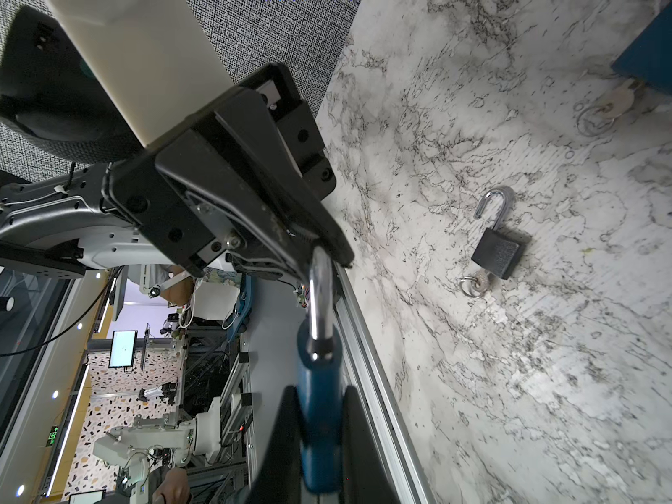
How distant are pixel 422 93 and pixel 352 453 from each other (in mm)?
353

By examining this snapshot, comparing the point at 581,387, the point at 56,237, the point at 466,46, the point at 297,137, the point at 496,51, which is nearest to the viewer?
the point at 297,137

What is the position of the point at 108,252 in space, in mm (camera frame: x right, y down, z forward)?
(-306, 1, 369)

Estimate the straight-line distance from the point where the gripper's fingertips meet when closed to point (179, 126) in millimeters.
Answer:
117

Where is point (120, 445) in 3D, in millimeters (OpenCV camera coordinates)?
(-697, 585, 911)

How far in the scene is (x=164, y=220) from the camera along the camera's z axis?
0.413ft

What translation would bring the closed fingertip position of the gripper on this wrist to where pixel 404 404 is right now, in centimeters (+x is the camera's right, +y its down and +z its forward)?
(7.4, 10.1, 20.4)

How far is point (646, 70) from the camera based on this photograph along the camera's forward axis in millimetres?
159

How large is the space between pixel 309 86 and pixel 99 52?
58.8 centimetres

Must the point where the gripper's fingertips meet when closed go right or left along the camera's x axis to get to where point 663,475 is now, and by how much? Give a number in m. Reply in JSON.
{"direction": "right", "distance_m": 0.169}

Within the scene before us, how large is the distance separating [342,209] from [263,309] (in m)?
0.406

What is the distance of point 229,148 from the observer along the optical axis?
11.9 cm

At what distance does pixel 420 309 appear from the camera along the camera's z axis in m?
0.295

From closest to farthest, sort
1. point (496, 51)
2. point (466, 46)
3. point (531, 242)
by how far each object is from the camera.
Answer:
point (531, 242), point (496, 51), point (466, 46)

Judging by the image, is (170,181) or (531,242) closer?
(170,181)

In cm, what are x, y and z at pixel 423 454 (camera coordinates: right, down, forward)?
(8.1, 17.8, 27.4)

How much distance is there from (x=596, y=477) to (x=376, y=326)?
0.209 metres

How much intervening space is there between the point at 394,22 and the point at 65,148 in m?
0.413

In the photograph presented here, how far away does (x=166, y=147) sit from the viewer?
4.20 inches

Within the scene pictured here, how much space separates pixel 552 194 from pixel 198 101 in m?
0.232

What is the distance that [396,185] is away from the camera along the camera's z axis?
1.146ft

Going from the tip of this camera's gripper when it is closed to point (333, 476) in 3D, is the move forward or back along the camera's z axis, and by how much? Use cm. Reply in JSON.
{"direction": "back", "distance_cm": 1.7}

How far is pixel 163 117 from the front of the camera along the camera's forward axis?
11.5cm

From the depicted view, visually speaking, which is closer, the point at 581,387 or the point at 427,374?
the point at 581,387

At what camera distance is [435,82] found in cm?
31.1

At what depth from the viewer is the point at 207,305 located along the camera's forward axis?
886 mm

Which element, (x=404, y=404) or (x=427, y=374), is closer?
(x=427, y=374)
